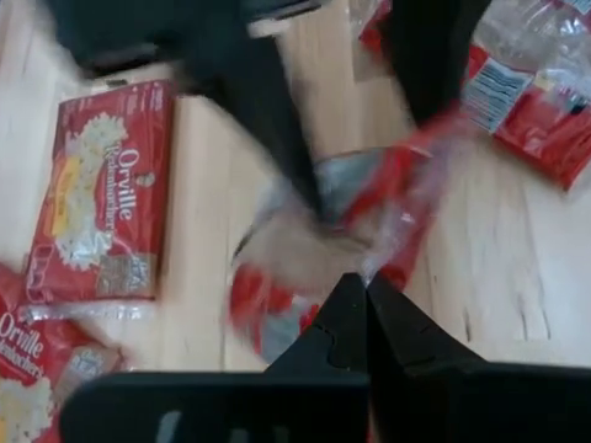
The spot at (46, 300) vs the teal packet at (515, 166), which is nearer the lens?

not visible

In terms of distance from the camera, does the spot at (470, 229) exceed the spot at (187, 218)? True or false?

false

